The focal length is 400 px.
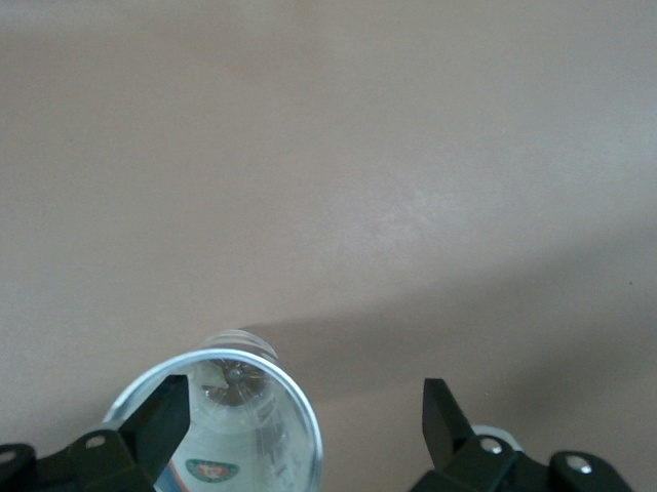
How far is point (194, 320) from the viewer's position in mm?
332

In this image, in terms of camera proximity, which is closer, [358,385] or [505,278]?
[358,385]

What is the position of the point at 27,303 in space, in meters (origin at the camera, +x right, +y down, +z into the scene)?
(-0.239, 0.042, 0.309)

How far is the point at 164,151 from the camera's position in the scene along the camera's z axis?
348 mm

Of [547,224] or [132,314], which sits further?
[547,224]

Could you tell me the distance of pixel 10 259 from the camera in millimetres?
312

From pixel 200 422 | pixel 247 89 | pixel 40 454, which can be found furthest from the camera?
pixel 247 89

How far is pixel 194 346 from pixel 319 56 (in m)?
0.296

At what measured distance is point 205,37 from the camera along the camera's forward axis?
0.371 meters

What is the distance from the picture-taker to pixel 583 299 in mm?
408

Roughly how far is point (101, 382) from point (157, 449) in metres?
0.230

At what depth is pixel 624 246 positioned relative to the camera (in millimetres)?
427

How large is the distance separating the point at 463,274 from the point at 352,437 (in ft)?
0.598

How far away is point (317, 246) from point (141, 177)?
0.164 meters

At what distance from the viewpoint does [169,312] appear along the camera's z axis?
0.330 metres

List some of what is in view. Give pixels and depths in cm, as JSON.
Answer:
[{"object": "tennis can", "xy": [246, 431], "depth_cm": 23.4}]

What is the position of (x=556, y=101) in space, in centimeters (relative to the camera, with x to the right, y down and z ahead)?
(25.0, -16.5, 43.8)

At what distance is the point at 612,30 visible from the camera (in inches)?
18.45
